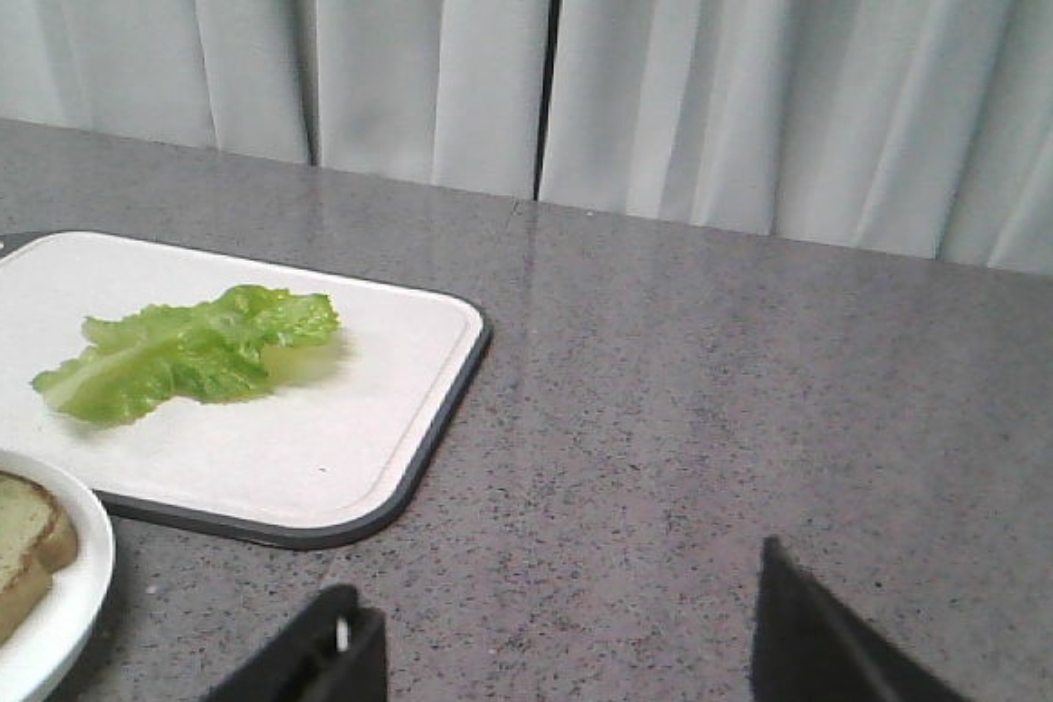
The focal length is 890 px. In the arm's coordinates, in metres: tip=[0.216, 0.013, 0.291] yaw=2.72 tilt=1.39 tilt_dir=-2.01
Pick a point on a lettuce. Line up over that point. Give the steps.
Lettuce: at (192, 348)
Going straight down, the gripper lands: below the image
Gap right in the image ~ -0.182 m
Gap up in the image ~ 0.334 m
Image right, in the arm's axes = (cos(yaw), sin(yaw)) = (cos(2.72), sin(2.72)) = (-0.912, 0.409)
Image up, in the arm's axes = (-sin(yaw), cos(yaw)) = (-0.409, -0.912)
Move = gap right * image right + gap up * image up = -0.182 * (-0.912, 0.409) + 0.334 * (-0.409, -0.912) = (0.029, -0.379) m
Target = tip + move = (0.216, 0.013) + (0.029, -0.379) = (0.245, -0.366) m
Length of the move = sqrt(0.029**2 + (-0.379)**2) = 0.380 m
Lined up already (within 0.02 m)? 0.380 >= 0.02, so no
